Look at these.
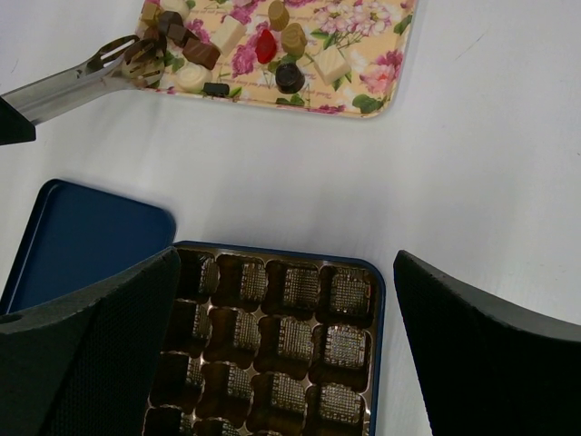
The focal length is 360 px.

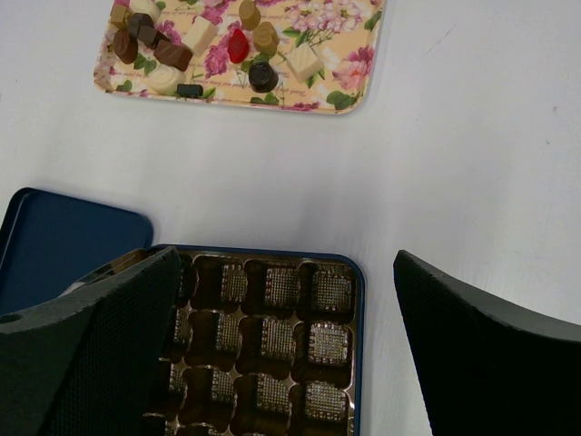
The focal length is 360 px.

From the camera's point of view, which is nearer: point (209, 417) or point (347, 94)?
point (209, 417)

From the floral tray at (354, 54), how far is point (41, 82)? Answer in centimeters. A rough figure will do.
37

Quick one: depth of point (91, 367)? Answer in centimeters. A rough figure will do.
9

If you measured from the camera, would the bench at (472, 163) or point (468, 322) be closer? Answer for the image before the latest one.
point (468, 322)

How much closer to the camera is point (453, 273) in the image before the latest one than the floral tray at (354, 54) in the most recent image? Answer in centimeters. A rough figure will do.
4

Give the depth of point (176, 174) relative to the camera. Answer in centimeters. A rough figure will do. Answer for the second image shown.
35

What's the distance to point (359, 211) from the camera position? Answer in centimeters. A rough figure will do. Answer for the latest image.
31

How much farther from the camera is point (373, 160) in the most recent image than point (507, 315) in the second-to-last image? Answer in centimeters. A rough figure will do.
23

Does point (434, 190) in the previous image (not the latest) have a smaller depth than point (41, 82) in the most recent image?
yes

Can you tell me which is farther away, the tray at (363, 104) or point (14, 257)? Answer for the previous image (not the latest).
point (14, 257)

